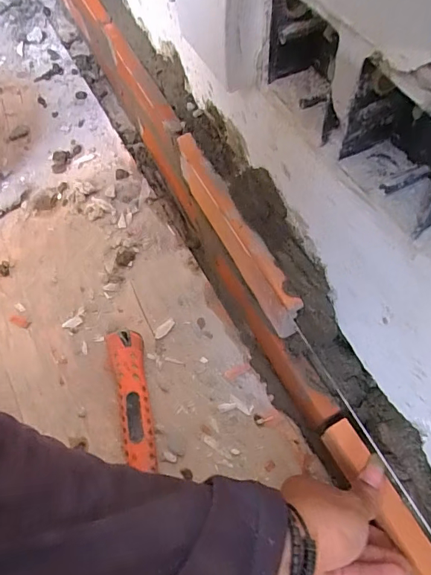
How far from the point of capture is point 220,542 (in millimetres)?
225

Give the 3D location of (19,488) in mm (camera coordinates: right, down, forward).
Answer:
(-90, 93, 197)

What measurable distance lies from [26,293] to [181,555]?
15.07 inches

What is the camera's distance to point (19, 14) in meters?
0.818

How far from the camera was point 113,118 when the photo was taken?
2.184 ft

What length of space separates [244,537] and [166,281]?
12.64 inches

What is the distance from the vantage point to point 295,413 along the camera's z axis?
1.393 ft

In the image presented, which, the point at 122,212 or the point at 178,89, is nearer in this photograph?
the point at 178,89

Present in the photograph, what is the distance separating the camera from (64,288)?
1.679 feet

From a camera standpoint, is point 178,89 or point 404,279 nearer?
point 404,279

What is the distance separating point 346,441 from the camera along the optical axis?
35.2 centimetres

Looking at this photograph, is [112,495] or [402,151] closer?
[112,495]

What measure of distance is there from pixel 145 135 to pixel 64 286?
0.809 feet

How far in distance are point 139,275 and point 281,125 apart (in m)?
0.271

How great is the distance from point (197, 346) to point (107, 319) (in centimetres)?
11.1

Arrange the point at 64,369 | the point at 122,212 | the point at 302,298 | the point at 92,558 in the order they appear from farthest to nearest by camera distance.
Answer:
the point at 122,212 > the point at 64,369 > the point at 302,298 > the point at 92,558

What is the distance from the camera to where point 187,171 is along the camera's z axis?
0.448 metres

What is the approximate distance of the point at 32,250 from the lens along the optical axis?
544 millimetres

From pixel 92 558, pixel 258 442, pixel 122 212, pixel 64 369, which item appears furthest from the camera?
pixel 122 212

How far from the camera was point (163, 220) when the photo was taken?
0.556 m

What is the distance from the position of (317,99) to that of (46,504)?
0.286 meters

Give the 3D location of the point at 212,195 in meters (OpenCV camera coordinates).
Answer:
(-0.003, -0.085, 0.397)

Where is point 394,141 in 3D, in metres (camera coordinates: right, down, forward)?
(0.110, -0.090, 0.264)
